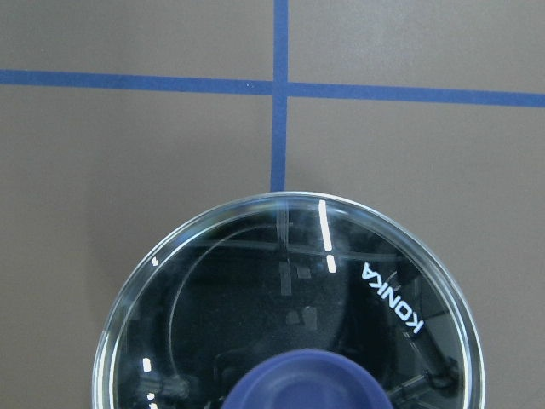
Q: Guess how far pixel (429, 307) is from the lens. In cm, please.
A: 21.2
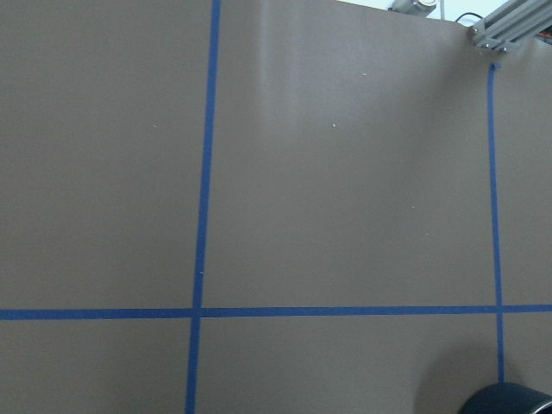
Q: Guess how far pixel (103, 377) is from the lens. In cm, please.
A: 39.8
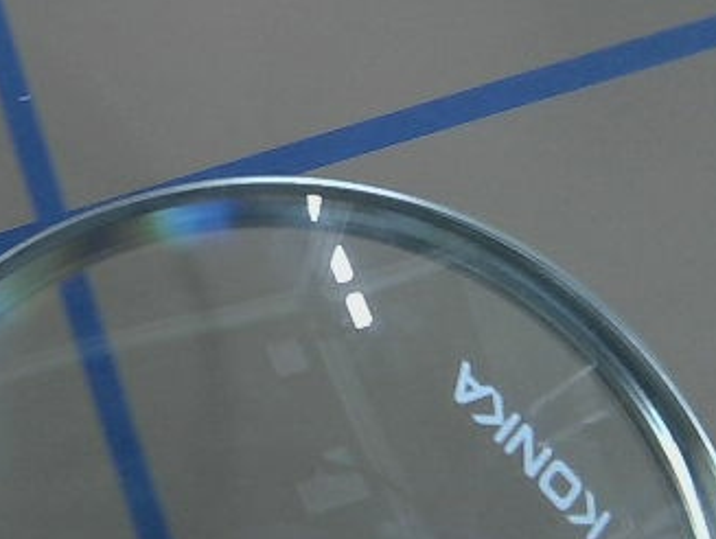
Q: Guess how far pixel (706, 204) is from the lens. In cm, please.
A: 33.6
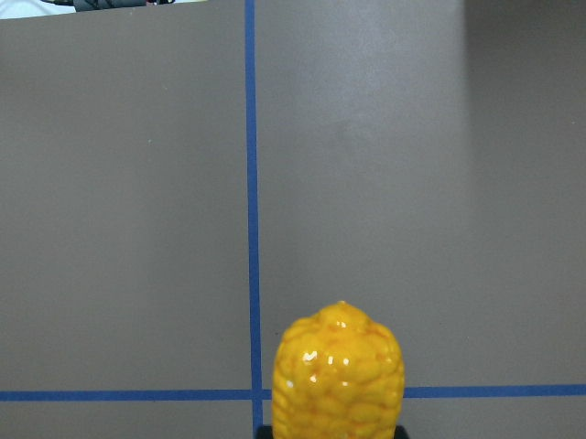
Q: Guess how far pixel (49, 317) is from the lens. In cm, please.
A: 42.9
